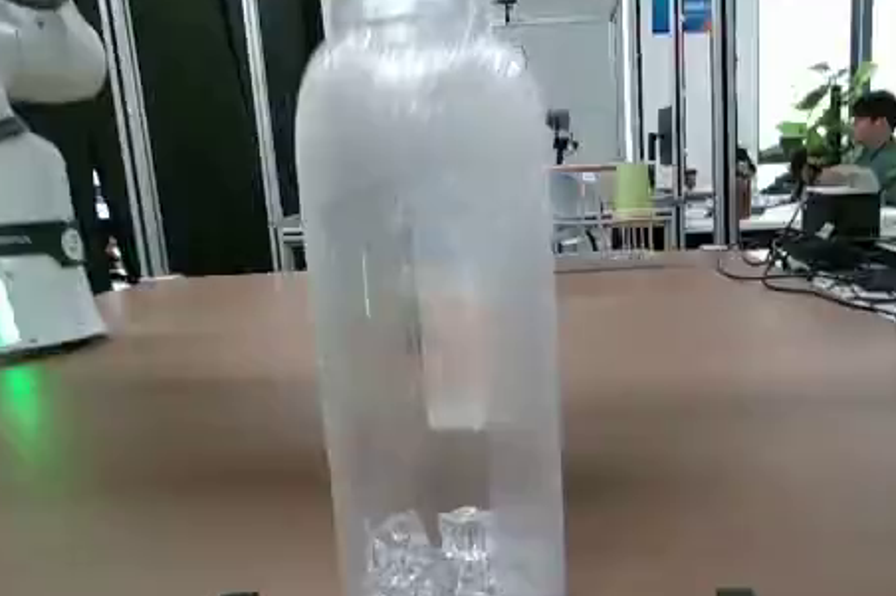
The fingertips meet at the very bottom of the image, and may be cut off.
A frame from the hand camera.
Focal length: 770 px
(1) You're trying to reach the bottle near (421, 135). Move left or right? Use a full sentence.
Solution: To line up with the bottle near (421, 135), the gripper must shift left.
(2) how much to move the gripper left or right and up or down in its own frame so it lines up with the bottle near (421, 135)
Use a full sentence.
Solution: To center the bottle near (421, 135) on the tool axis, the gripper moves 2.8 cm left and 10.3 cm up.
